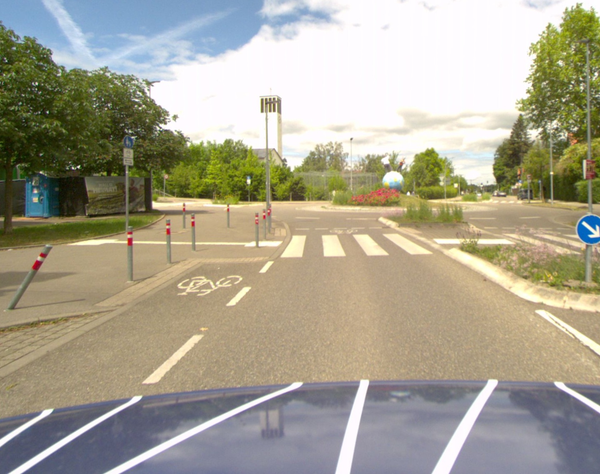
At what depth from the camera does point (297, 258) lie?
31.0 ft

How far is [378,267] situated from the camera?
7.96 m

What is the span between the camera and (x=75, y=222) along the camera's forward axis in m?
19.3

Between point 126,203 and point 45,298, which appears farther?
point 126,203

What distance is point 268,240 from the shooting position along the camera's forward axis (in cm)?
1252

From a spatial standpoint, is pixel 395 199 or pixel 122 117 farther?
pixel 395 199

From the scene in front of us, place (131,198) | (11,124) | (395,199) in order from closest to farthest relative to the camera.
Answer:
(11,124)
(131,198)
(395,199)

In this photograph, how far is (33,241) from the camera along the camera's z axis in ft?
42.9

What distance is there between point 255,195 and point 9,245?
37742 millimetres

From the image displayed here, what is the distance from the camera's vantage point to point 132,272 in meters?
8.58

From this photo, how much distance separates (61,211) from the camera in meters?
20.9

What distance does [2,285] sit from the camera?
25.6 feet

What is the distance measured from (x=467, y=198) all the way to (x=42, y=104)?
41.5 m

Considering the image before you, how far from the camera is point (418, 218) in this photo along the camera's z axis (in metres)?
15.4

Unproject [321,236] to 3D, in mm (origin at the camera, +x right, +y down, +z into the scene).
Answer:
(901, -49, 13302)

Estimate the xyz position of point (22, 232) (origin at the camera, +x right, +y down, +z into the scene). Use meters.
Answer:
(-9.67, -0.30, 15.73)

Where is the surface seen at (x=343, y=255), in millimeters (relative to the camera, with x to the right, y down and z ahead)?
(1202, 438, 9591)

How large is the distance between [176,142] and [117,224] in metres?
6.22

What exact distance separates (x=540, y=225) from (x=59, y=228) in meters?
19.7

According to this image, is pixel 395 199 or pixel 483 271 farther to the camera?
pixel 395 199

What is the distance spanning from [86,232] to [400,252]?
10.9 metres

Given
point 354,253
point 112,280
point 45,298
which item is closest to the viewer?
point 45,298

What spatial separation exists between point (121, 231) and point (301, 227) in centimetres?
652
